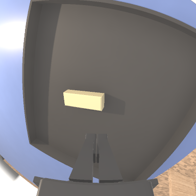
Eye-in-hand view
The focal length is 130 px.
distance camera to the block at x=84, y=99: 7.2 inches
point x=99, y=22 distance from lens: 5.8 inches
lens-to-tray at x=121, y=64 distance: 6.4 inches
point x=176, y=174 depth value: 42.1 inches
